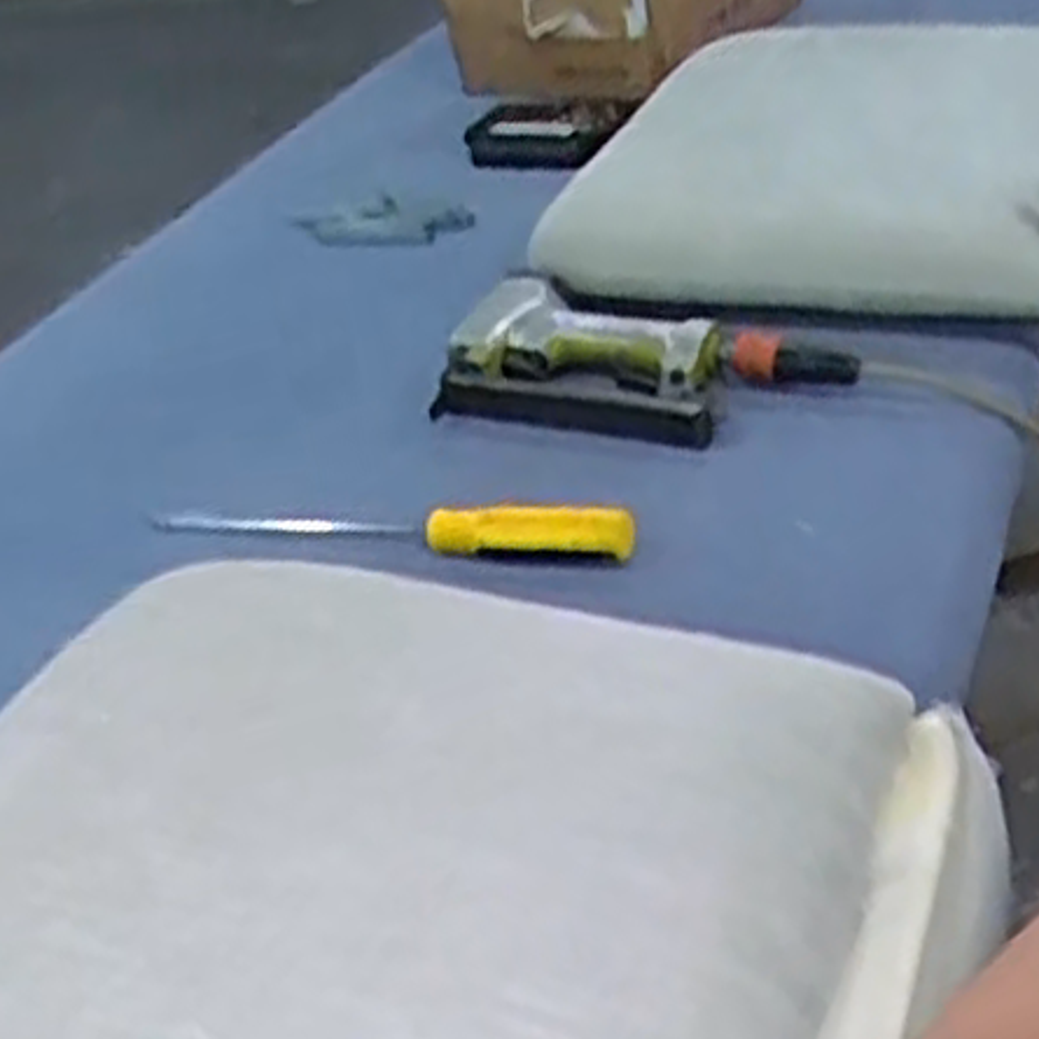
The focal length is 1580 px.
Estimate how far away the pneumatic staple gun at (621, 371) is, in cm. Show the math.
Edge pixels: (457, 327), (858, 379)
True size parallel to the image plane ≈ 25.4 cm
Apparent size = √((858 − 457)² + (379 − 327)²) = 404 px
Depth = focal length × true size ÷ apparent size = 1580 × 25.4 ÷ 404 = 99.3 cm
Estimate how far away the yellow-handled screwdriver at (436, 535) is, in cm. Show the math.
Edge pixels: (162, 516), (637, 535)
True size parallel to the image plane ≈ 26.7 cm
Apparent size = √((637 − 162)² + (535 − 516)²) = 475 px
Depth = focal length × true size ÷ apparent size = 1580 × 26.7 ÷ 475 = 88.8 cm
